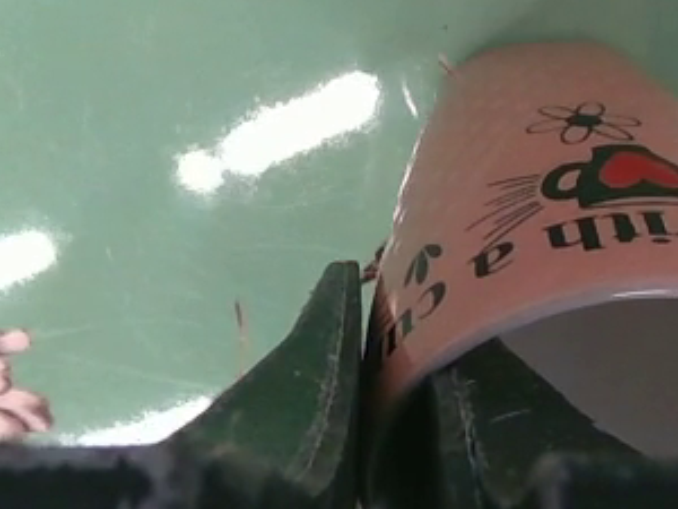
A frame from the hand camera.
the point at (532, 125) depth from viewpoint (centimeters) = 13
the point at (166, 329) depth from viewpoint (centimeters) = 23
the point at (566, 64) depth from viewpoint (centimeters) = 15
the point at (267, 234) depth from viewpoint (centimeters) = 20
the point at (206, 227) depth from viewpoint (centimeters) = 20
